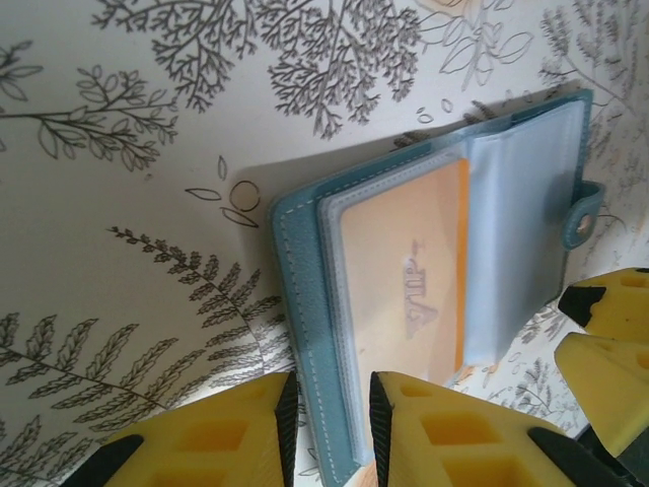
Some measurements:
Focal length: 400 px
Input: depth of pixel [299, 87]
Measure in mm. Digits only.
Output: 91
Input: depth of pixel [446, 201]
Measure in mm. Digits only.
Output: 119
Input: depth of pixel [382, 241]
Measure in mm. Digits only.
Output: 106
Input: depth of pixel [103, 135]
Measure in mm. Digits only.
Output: 71
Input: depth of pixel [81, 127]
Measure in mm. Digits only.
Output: 68
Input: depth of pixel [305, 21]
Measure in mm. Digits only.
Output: 88
